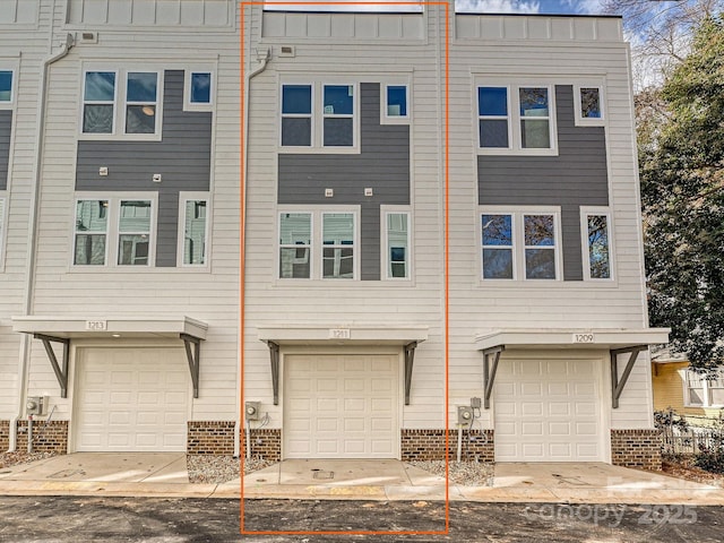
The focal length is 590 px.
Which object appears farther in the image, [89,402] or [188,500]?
[89,402]

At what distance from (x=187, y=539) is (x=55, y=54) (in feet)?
32.5

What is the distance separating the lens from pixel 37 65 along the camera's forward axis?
465 inches

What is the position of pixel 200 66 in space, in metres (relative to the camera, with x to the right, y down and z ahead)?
(-3.24, -4.12, 11.91)

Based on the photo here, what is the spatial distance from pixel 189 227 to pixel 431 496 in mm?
6656

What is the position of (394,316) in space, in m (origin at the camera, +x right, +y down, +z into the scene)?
(0.61, 0.85, 11.22)

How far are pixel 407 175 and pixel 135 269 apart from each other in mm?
5540

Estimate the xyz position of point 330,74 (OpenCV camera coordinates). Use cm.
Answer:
(-63, -400, 1201)

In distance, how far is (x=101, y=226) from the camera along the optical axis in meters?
11.4

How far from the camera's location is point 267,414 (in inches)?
430

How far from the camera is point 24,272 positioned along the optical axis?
11.2 metres

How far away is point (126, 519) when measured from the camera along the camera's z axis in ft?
23.1

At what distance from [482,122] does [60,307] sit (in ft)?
29.2

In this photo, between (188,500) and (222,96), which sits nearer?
(188,500)

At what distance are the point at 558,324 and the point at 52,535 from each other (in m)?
8.76

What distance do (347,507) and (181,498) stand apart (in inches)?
90.2

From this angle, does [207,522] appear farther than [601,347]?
No

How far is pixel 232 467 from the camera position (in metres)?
9.92

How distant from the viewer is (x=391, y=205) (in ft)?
38.0

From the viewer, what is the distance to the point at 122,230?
1139cm

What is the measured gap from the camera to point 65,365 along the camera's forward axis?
1098 cm
